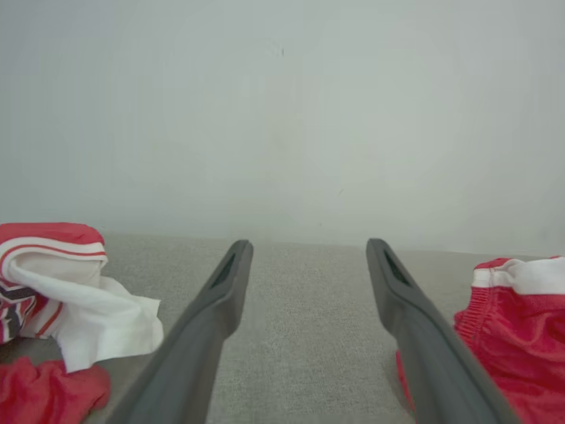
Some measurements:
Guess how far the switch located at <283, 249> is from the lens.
This photo doesn't show any switch.
